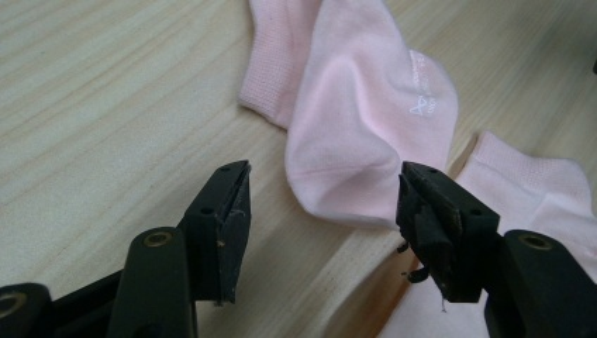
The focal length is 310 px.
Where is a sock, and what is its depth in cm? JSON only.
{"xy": [534, 189], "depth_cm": 14.9}
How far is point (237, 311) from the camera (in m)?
0.110
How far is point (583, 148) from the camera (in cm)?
17.4
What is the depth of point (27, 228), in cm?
10.2
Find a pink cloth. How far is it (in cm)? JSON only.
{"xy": [359, 95], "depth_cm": 13.1}
